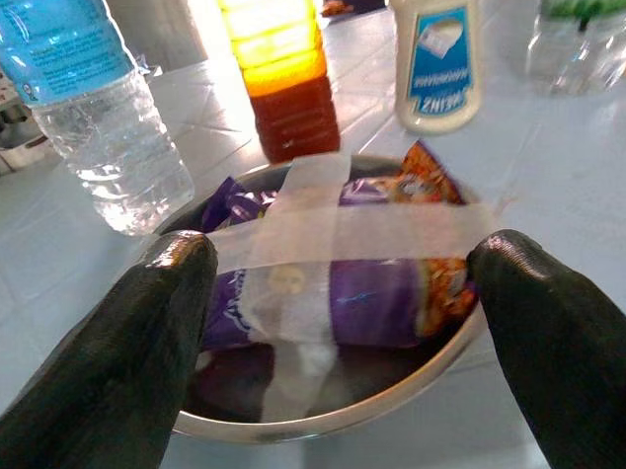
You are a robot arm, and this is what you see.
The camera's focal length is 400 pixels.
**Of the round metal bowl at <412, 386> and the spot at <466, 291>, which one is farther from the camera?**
It would be the spot at <466, 291>.

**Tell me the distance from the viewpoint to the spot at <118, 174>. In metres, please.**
Estimated at 0.227 metres.

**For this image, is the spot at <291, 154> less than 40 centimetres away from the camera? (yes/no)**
Yes

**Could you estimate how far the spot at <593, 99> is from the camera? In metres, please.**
The spot at <593, 99> sits about 0.255 metres away.

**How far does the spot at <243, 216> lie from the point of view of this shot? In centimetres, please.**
It's about 17.6 centimetres away.

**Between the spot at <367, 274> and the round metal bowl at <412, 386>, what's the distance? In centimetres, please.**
My estimate is 4.0 centimetres.

